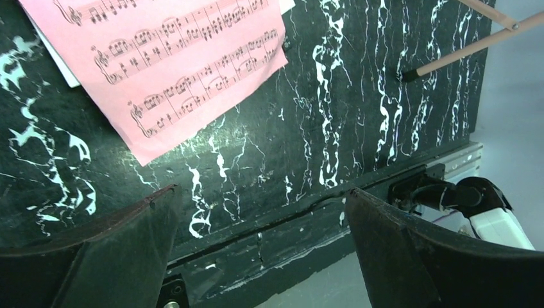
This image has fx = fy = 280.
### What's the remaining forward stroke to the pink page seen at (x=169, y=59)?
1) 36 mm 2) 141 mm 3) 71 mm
2) 141 mm

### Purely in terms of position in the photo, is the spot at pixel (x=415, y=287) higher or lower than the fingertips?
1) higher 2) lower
2) lower

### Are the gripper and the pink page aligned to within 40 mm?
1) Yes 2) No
2) No

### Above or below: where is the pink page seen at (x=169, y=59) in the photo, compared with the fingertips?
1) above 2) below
1) above

